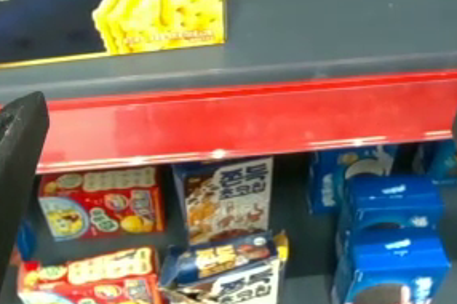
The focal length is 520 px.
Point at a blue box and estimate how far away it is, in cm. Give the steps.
Pixel: (389, 277)
Edge pixels: (332, 285), (441, 281)
Apparent span = √((441 - 332)² + (285 - 281)²) = 109 px
Real span ≈ 11.3 cm
Distance = focal length × real span / apparent span = 520 × 11.3 / 109 = 53.9 cm
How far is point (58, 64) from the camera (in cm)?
29.9
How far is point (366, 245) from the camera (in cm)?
52.9
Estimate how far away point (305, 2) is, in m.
0.336
